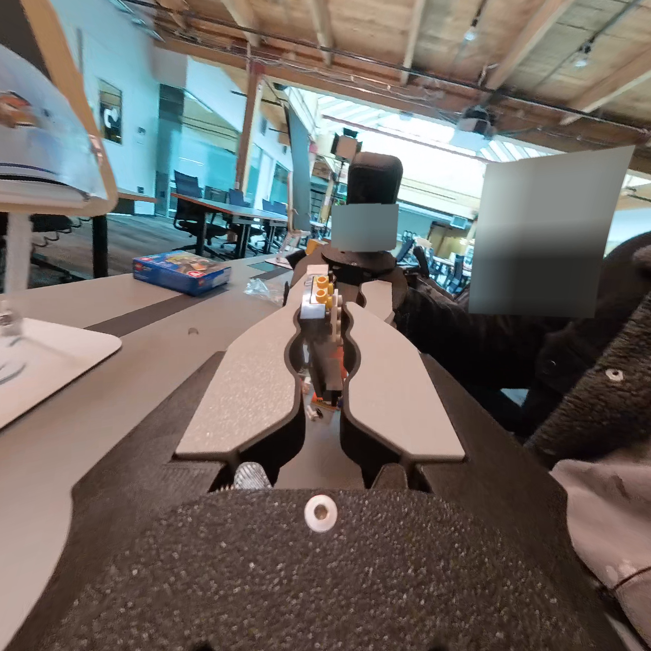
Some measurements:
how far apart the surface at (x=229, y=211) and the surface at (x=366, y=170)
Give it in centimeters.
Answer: about 314.7 cm
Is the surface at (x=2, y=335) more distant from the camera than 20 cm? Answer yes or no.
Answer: yes
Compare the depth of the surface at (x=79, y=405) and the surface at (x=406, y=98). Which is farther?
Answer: the surface at (x=406, y=98)
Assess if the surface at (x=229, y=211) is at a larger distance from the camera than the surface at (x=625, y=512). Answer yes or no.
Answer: yes
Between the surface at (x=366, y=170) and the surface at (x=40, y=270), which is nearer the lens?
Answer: the surface at (x=366, y=170)
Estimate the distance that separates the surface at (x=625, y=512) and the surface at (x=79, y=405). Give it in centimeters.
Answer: about 48.3 cm
